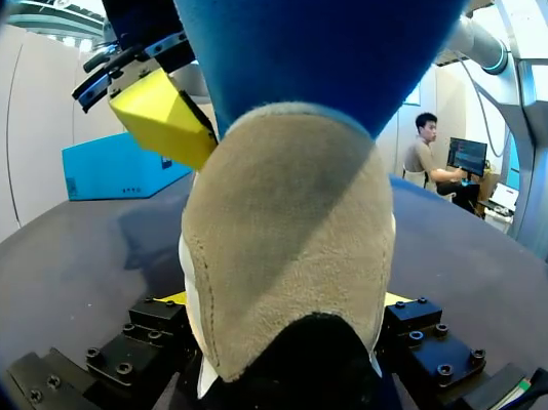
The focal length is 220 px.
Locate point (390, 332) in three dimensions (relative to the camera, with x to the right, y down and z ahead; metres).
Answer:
(0.041, 0.046, 0.060)

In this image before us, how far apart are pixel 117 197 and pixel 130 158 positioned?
3.86 inches

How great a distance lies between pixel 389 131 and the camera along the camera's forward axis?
194.4 cm

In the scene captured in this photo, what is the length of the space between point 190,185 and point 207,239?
478 mm

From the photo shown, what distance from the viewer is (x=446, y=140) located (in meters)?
1.891

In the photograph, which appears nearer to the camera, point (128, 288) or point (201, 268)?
point (201, 268)

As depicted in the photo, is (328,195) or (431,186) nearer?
(328,195)

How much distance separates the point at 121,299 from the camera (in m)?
0.134

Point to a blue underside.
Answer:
(320, 27)

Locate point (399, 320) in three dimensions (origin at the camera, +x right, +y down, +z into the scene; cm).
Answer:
(4.1, 3.9, 5.6)

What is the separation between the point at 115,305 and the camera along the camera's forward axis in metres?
0.126

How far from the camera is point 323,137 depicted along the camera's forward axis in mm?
45

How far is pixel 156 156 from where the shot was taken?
0.419 m

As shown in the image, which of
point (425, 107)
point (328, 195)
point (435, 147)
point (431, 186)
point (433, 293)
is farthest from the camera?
point (435, 147)

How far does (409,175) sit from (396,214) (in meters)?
1.877

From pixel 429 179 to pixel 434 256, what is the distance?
6.162 feet

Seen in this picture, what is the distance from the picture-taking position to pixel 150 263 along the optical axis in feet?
0.616

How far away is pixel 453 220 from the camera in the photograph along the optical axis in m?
0.270
